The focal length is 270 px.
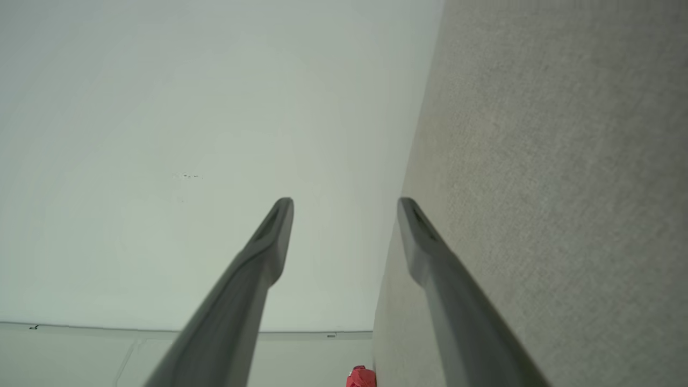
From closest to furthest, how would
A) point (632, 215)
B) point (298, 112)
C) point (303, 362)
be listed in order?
point (632, 215)
point (298, 112)
point (303, 362)

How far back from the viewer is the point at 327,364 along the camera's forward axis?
1012 millimetres

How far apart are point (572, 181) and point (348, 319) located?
3.407ft

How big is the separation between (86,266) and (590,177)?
1.275 metres

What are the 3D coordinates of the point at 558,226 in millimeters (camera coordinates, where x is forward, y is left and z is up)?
(151, -128, -21)

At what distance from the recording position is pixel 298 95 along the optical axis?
1.903ft

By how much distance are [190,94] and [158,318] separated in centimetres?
94.7

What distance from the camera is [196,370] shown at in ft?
0.174

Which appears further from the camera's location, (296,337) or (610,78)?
(296,337)

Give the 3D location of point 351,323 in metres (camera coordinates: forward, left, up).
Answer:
(1.053, -0.033, -0.540)

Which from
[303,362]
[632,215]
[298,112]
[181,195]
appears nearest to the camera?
[632,215]

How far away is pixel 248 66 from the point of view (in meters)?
0.547

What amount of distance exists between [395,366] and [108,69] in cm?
82.8

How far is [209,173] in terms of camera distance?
68.0cm

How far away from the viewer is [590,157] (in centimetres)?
13.3

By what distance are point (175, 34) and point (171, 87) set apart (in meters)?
0.111

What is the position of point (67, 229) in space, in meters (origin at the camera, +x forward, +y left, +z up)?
(0.766, 0.854, -0.123)

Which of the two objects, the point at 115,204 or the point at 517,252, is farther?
the point at 115,204

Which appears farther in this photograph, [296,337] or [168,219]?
[296,337]

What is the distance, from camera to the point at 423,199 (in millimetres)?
356

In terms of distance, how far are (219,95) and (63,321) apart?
4.102 feet

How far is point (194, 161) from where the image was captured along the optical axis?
66.0 centimetres

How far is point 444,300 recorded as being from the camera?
6.6 cm
